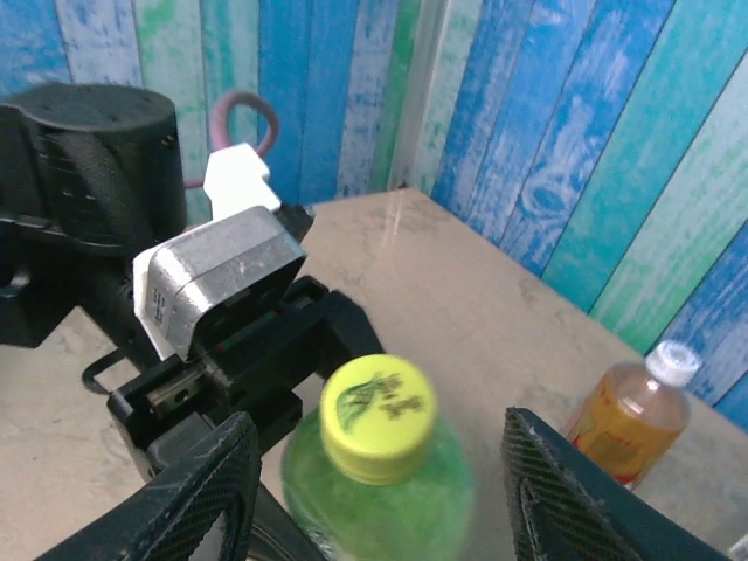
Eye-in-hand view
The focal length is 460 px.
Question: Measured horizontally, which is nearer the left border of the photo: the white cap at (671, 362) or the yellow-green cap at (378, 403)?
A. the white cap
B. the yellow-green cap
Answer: B

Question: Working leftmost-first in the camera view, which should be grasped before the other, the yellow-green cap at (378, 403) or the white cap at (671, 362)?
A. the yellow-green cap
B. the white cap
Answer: A

